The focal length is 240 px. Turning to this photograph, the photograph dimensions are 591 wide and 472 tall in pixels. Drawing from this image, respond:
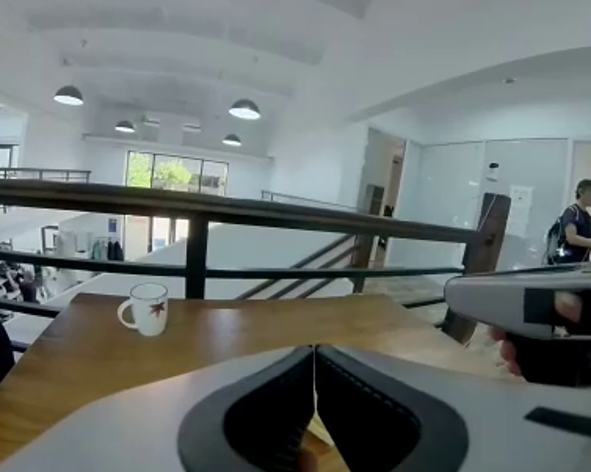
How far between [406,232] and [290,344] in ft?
2.336

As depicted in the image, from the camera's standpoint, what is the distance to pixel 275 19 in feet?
8.891

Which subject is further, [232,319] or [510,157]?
[510,157]

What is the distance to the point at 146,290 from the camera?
0.465 metres

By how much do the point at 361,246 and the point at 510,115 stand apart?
3.059m

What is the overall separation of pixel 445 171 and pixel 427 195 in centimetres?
57.0

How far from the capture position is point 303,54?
348.4 cm

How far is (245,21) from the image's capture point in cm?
272.1

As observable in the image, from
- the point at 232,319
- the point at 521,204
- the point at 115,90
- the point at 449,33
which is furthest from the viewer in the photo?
the point at 115,90

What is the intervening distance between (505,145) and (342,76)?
272.9 centimetres

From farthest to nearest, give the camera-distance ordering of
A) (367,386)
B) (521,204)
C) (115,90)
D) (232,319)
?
(115,90) > (521,204) > (232,319) > (367,386)

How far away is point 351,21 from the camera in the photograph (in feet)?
8.699

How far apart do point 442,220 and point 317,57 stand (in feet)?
11.990

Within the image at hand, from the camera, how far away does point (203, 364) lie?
1.346ft

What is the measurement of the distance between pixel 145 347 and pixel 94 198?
0.442m

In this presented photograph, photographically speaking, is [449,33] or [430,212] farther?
[430,212]

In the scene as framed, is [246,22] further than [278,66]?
No

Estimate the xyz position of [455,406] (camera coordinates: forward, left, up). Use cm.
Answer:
(5.2, -4.6, -5.1)

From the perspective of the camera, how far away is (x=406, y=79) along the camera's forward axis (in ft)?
6.428

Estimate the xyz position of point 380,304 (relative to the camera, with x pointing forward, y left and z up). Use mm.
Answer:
(798, -300, -248)

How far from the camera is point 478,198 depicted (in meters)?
3.158

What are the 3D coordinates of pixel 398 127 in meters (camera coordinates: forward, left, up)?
(3.713, -1.795, 1.903)

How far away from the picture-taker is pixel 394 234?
3.123 ft
